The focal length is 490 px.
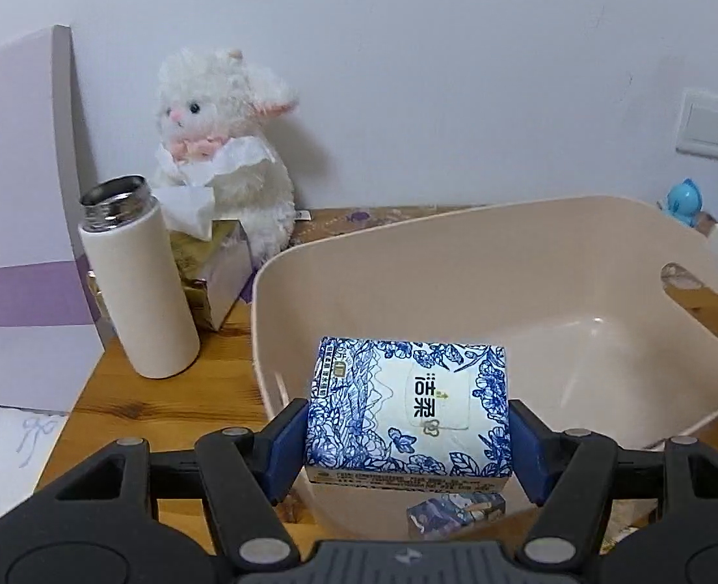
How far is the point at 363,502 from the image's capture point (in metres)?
0.269

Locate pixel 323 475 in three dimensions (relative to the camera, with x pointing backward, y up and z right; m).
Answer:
(-0.136, -0.054, -0.011)

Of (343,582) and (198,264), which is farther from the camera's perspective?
(198,264)

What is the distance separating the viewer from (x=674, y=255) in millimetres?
306

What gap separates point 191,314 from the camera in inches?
16.22

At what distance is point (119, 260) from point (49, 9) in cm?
43.8

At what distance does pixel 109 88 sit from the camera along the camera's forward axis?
1.709ft

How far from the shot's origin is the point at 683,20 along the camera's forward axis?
43.5 cm

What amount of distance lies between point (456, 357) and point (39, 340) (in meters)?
0.674

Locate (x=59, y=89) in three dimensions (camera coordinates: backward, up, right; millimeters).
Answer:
(-476, 244, -375)

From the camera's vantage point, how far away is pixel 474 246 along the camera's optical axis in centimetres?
33.3

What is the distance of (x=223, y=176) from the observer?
438 millimetres

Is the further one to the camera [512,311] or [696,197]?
[696,197]

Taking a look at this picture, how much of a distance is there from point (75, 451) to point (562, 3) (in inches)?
25.58

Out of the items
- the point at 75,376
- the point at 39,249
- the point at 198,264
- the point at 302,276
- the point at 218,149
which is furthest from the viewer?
the point at 75,376

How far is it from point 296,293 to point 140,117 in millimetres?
406

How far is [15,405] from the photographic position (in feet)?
2.181

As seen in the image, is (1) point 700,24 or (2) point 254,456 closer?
(2) point 254,456

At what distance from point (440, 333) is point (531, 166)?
321 millimetres

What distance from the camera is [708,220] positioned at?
0.549 m

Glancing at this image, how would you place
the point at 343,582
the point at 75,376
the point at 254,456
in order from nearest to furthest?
the point at 343,582
the point at 254,456
the point at 75,376

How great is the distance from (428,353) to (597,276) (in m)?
0.282

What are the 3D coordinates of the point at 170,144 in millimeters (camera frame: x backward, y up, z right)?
(-454, 149, -195)
